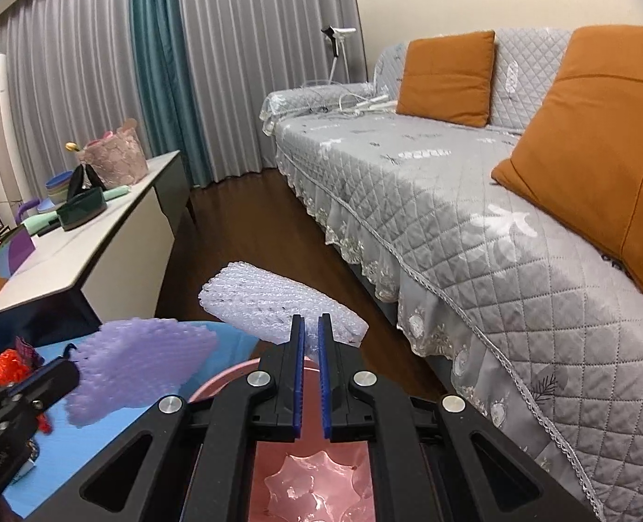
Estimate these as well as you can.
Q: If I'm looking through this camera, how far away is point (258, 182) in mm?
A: roughly 1876 mm
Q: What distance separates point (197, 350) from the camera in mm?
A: roughly 165 mm
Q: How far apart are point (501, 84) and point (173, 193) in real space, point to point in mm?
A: roughly 1322 mm
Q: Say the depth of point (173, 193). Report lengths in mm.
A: roughly 1007 mm
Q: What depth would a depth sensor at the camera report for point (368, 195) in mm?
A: roughly 550 mm
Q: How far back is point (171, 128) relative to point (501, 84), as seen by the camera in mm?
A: roughly 956 mm
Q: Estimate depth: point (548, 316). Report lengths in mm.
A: roughly 211 mm
